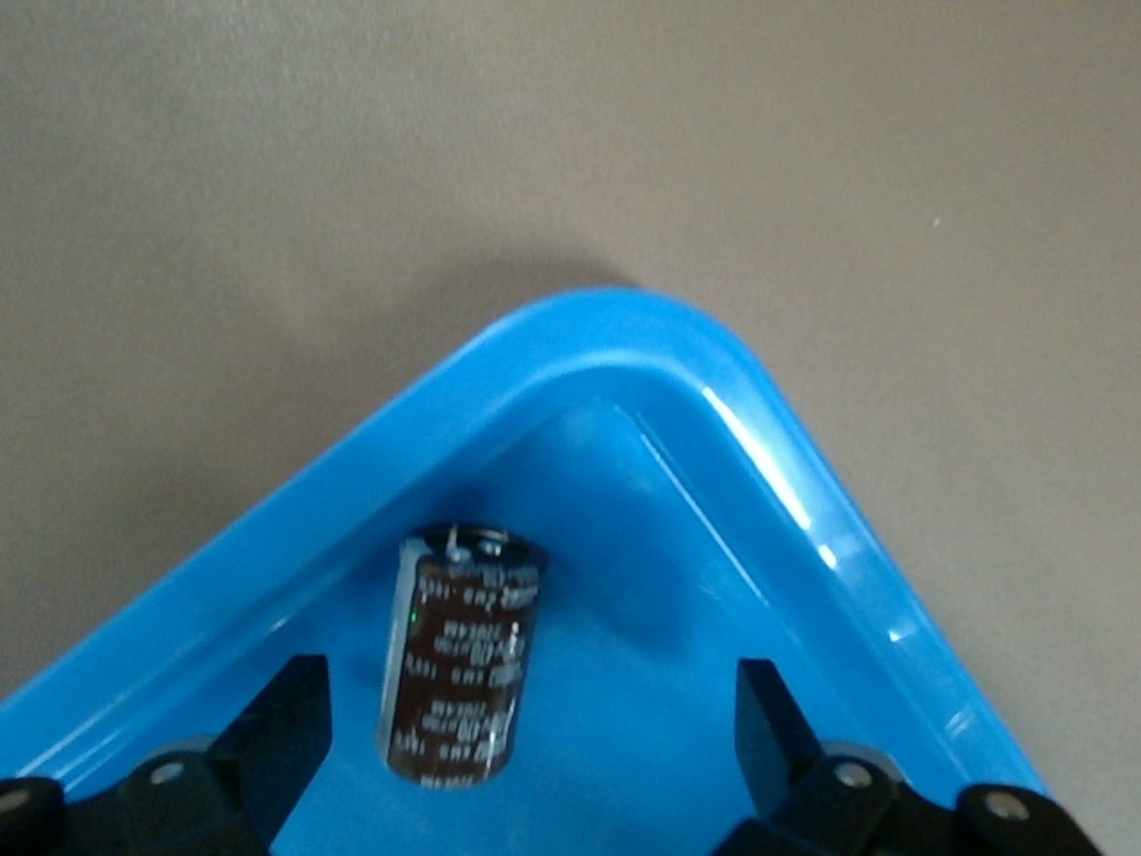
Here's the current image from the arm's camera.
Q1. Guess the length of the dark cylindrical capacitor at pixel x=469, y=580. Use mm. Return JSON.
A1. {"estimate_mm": 51}

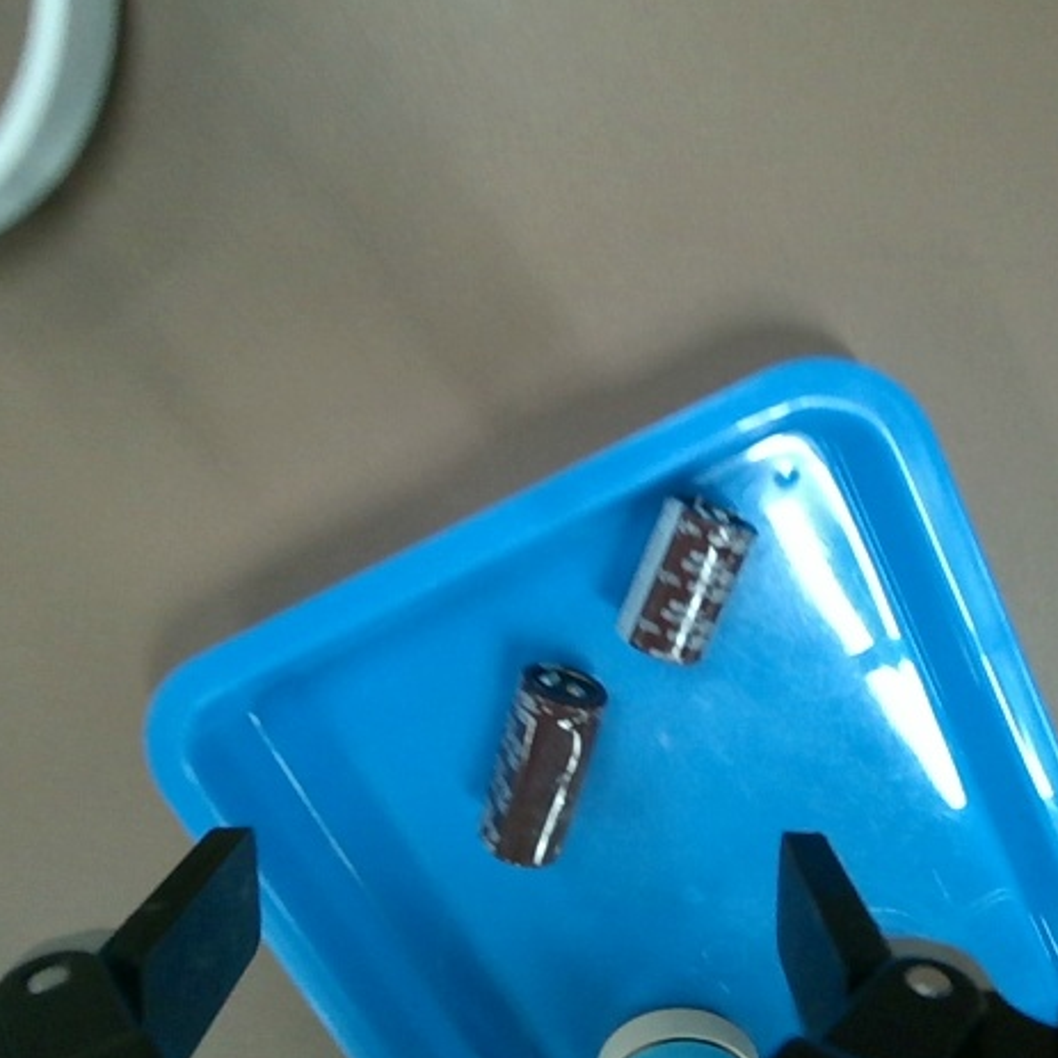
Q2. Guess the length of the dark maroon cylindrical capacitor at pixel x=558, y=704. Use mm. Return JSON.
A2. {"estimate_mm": 65}

